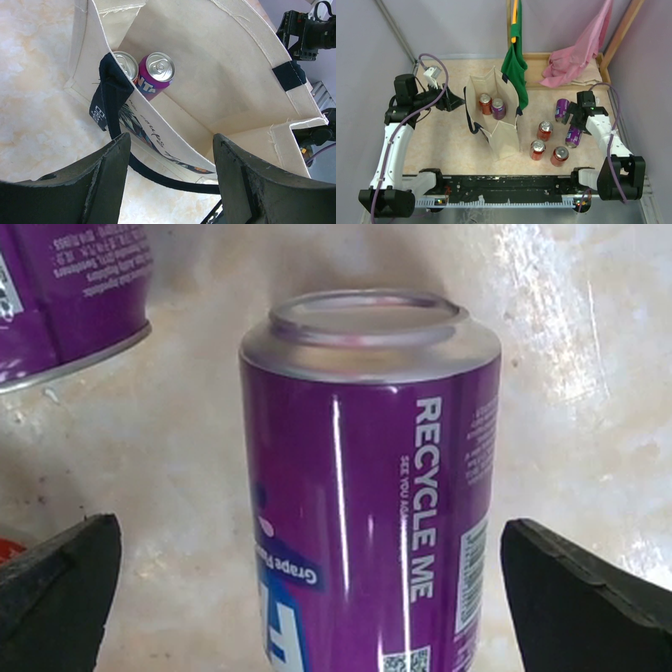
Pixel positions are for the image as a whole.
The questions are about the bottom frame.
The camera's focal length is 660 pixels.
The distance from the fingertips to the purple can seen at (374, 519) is 14 mm.
